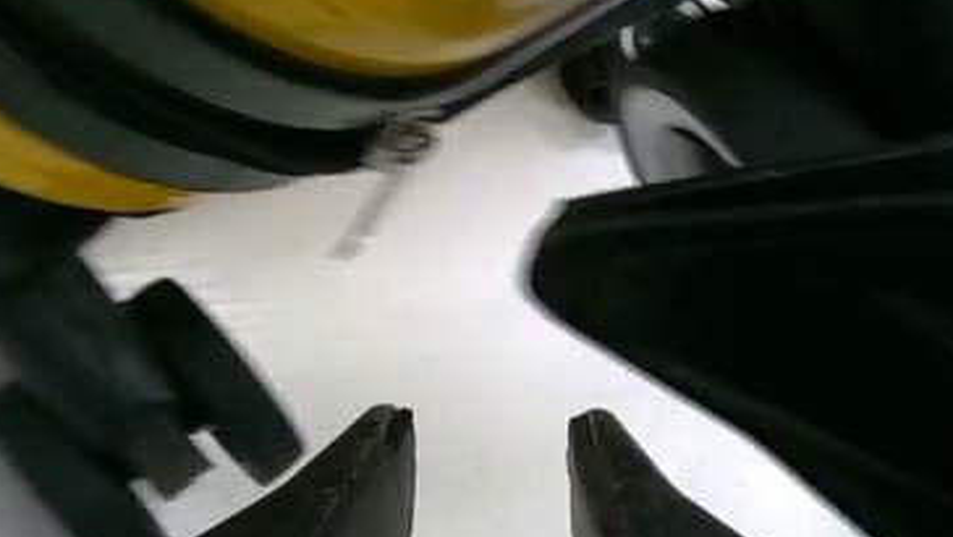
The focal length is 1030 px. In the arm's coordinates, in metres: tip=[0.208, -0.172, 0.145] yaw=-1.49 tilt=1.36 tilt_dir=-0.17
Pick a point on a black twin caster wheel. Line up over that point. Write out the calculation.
Black twin caster wheel: at (113, 391)
Spot straight below the gripper: (114, 510)
Gap right in the image ~ -0.010 m
Gap up in the image ~ 0.021 m
Image right, in the arm's axes = (cos(yaw), sin(yaw)) = (cos(-1.49), sin(-1.49)) = (0.081, -0.997)
Image up, in the arm's axes = (-sin(yaw), cos(yaw)) = (0.997, 0.081)
Move = gap right * image right + gap up * image up = -0.010 * (0.081, -0.997) + 0.021 * (0.997, 0.081) = (0.020, 0.012) m
Target = tip + move = (0.208, -0.172) + (0.020, 0.012) = (0.228, -0.160) m
Distance to move = sqrt(0.020**2 + 0.012**2) = 0.023 m
Lined up to begin with (within 0.02 m)? 0.023 >= 0.02, so no
